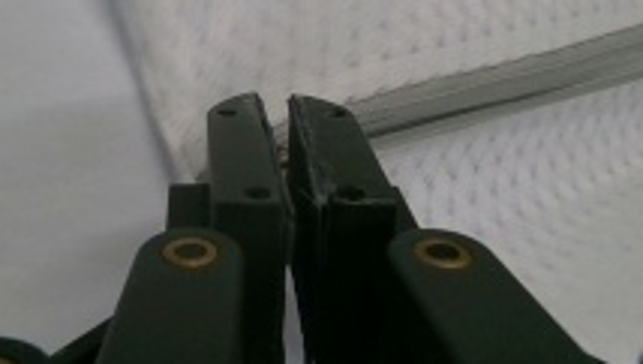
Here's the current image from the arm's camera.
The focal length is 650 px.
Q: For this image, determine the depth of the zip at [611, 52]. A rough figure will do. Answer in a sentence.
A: From the lens, the zip at [611, 52] is about 19cm away.
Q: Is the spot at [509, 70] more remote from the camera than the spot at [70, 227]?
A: yes
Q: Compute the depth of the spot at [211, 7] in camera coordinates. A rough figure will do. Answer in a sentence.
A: The spot at [211, 7] sits 14cm from the camera.
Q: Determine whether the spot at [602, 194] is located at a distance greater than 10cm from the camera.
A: yes
